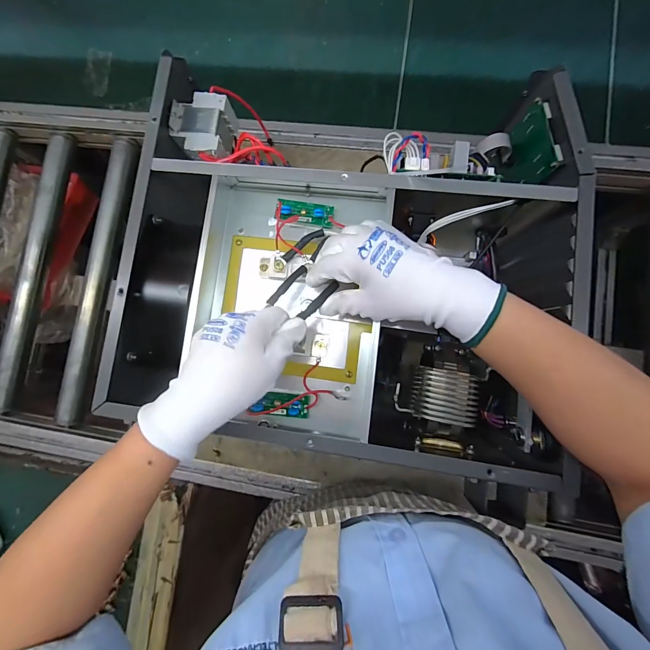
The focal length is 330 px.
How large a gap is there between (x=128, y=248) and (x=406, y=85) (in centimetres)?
59.2

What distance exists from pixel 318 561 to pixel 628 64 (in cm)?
90.2

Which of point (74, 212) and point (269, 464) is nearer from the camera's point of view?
point (269, 464)

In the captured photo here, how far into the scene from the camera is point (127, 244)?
33.8 cm

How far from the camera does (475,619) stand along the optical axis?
0.201m

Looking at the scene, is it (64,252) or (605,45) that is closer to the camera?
(605,45)

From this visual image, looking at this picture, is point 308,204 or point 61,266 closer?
point 308,204

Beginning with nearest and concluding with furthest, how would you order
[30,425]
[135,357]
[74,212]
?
1. [135,357]
2. [30,425]
3. [74,212]

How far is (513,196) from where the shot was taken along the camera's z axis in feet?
1.093

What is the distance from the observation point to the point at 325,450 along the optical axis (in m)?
0.324

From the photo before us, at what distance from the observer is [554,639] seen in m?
0.204

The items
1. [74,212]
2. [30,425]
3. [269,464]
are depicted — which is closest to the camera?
[269,464]

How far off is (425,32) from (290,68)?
0.273m

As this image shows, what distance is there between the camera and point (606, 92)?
1.953 feet

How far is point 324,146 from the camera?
0.609 m

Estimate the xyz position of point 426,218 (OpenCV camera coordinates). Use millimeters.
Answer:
(128, -137, 421)

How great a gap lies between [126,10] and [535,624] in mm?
1154

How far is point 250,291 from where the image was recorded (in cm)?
44.8

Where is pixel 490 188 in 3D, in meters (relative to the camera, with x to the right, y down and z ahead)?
(0.167, -0.140, 0.338)

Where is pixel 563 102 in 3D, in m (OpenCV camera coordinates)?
(0.238, -0.225, 0.333)

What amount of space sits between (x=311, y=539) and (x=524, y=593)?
143mm

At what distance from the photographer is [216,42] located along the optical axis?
26.18 inches

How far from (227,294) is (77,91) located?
0.677 m
